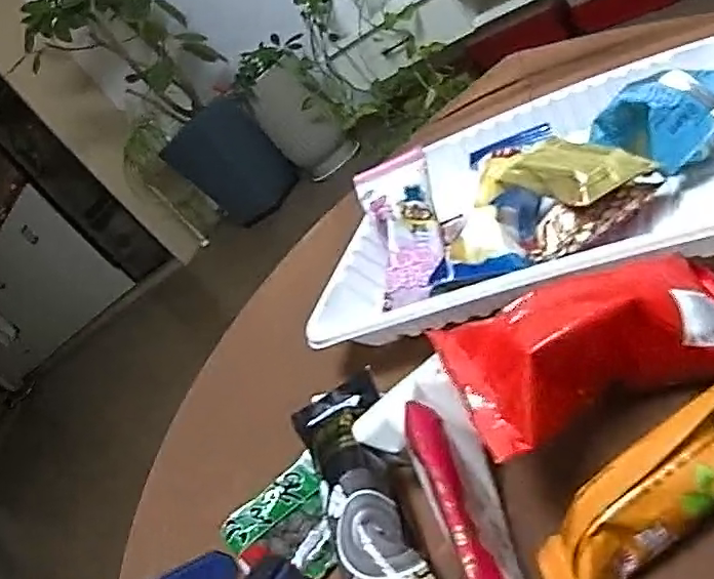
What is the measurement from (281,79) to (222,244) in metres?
0.906

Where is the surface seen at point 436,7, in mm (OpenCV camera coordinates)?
(210, -937, 1922)

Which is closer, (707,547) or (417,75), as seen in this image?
(707,547)

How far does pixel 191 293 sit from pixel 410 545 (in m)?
2.595

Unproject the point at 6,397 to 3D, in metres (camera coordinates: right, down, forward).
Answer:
(-2.966, 0.725, 4.594)

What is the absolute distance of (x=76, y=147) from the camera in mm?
2761

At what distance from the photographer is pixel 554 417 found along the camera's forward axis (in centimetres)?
19.1

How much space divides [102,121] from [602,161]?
297.2 cm

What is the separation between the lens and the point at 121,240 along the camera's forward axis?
3165mm

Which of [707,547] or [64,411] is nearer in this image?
[707,547]

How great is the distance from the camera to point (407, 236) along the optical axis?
361 millimetres

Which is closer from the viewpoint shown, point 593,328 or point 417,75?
point 593,328

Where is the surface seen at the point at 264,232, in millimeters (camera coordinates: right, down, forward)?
(-386, -239, 2567)

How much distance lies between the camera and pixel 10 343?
4.182 meters

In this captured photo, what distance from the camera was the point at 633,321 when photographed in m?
0.189

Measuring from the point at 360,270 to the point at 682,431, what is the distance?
268 mm

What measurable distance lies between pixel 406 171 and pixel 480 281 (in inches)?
4.10

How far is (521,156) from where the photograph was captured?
0.331 metres

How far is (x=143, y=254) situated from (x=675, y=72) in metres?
3.194

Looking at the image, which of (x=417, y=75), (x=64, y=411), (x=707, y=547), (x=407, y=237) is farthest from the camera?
(x=64, y=411)

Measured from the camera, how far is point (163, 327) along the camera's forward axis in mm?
2660

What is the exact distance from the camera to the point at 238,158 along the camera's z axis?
247.1 cm

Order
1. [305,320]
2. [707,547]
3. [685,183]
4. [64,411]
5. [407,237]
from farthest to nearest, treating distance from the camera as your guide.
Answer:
[64,411], [305,320], [407,237], [685,183], [707,547]
